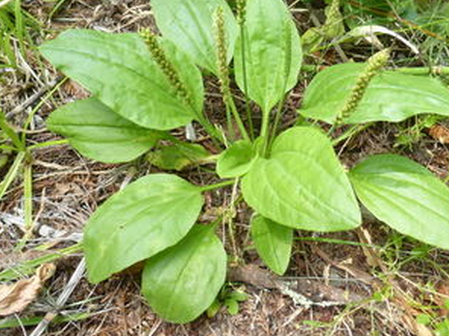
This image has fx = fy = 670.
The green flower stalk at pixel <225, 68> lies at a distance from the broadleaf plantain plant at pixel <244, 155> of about 0.066 m.
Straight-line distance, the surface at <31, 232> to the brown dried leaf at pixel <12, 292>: 0.048 m.
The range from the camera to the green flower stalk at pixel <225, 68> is 0.396 m.
